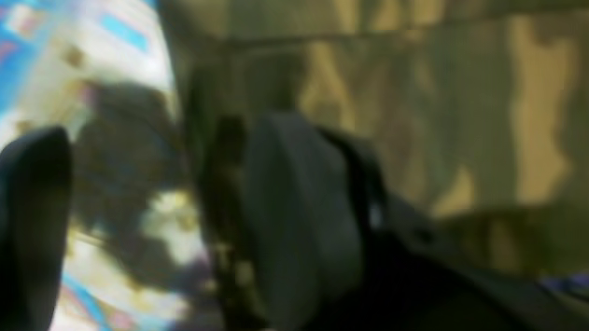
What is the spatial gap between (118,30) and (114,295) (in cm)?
11.0

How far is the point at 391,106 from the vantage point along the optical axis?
17.9 cm

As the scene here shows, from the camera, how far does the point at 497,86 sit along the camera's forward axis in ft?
0.606

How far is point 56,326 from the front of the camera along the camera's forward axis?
0.206 m

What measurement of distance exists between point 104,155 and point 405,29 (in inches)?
4.55

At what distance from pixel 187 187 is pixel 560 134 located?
13.1 centimetres

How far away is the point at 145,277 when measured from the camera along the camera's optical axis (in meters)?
0.206

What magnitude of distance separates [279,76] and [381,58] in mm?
33

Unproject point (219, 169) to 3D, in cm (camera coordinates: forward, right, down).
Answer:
(19.1, -2.8, 0.1)

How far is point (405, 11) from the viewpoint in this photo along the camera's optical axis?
17.5 cm

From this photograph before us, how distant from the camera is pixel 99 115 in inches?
7.26

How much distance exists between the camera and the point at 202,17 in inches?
6.61

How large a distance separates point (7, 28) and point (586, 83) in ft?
0.653

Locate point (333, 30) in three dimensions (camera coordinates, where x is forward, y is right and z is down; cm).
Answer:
(17.1, 1.1, -4.3)

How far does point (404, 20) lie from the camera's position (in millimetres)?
176

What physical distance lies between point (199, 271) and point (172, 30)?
9.9cm

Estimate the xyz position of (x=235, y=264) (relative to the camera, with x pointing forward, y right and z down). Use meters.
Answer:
(0.209, -0.025, 0.041)

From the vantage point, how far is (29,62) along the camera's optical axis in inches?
6.86
